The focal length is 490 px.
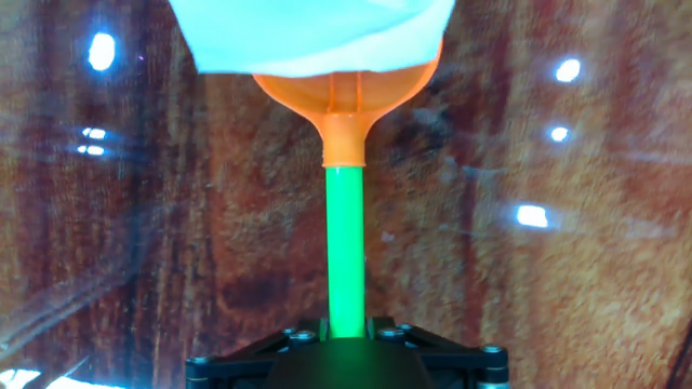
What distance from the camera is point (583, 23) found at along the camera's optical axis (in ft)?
0.959

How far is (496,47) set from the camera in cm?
30.0

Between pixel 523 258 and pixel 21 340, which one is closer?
pixel 523 258

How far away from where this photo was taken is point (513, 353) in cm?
34.5

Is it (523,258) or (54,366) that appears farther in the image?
(54,366)

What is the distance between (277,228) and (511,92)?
179 mm

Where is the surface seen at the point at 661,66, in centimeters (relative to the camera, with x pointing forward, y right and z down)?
(29.3, 18.6, -8.1)

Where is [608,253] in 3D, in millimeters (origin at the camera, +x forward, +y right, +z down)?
(321, 169, 34)

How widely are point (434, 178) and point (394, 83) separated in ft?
0.524

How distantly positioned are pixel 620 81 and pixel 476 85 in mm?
85

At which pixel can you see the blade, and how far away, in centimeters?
(346, 92), 16.9 centimeters

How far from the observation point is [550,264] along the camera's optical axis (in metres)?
0.327

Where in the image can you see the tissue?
(314,31)

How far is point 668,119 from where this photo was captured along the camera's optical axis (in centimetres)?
29.9

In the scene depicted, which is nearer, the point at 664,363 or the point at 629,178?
the point at 629,178

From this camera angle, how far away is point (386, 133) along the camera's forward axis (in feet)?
1.047

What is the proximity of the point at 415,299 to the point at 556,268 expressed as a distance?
0.315 ft

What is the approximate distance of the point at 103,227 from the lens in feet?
1.167

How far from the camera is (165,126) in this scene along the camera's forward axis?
0.334m
